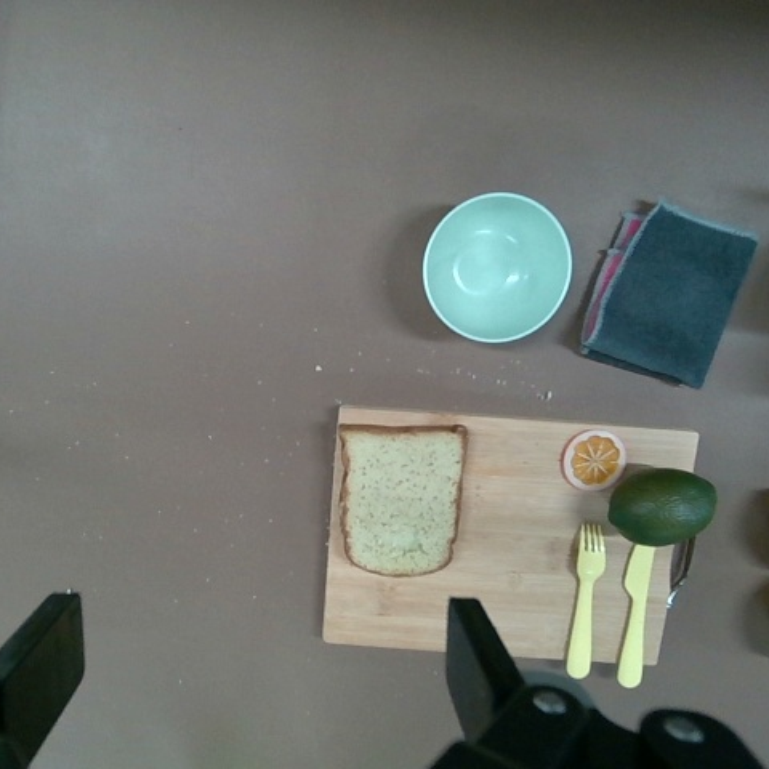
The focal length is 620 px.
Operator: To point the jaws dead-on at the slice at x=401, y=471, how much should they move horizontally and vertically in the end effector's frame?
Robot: 9.5cm to the right; 6.1cm down
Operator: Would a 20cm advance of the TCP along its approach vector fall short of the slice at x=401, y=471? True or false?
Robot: True
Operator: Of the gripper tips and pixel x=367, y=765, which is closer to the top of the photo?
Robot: The gripper tips
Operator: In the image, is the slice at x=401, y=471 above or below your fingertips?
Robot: Above
